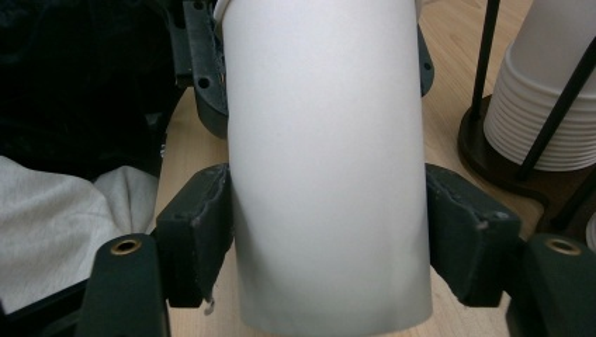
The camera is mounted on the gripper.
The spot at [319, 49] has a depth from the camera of 0.073 m.
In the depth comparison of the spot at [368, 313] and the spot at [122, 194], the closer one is the spot at [368, 313].
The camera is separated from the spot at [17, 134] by 0.271 m.
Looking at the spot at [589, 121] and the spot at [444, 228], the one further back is the spot at [589, 121].
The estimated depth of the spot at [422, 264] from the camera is 0.079 m.
